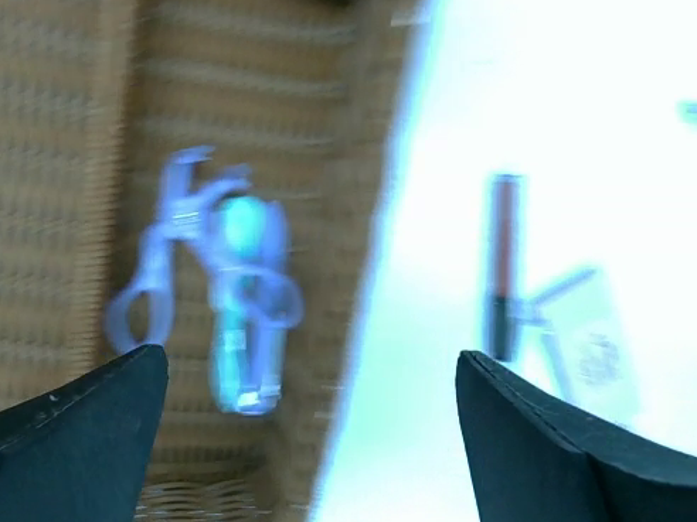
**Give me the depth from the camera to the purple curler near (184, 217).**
247 millimeters

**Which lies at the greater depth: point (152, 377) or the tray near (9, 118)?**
the tray near (9, 118)

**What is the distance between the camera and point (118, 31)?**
226 millimeters

